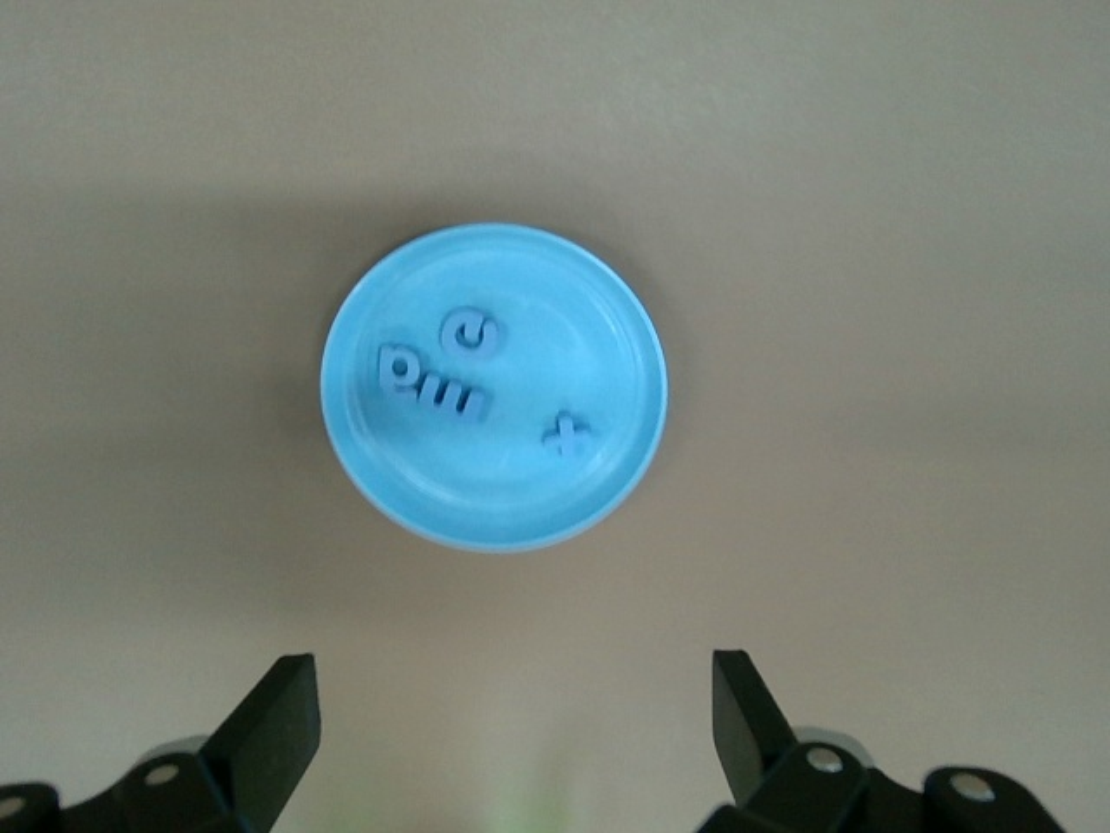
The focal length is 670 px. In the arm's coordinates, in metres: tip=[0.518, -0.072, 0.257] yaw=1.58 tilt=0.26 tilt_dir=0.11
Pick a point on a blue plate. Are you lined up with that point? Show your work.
Blue plate: pixel (495, 372)
Where the gripper would land: (524, 367)
Offset right in the image ≈ -0.018 m
Offset up in the image ≈ -0.002 m
Image right, in the arm's axes = (cos(yaw), sin(yaw)) = (cos(1.58), sin(1.58)) = (-0.009, 1.000)
Image up, in the arm's axes = (-sin(yaw), cos(yaw)) = (-1.000, -0.009)
Move = offset right * image right + offset up * image up = -0.018 * (-0.009, 1.000) + (-0.002) * (-1.000, -0.009) = (0.002, -0.018) m
New position = tip + move = (0.518, -0.072) + (0.002, -0.018) = (0.520, -0.090) m
Distance to move = sqrt(0.002^2 + (-0.018)^2) = 0.018 m
Lined up (within 0.02 m)? 0.018 < 0.02, so yes
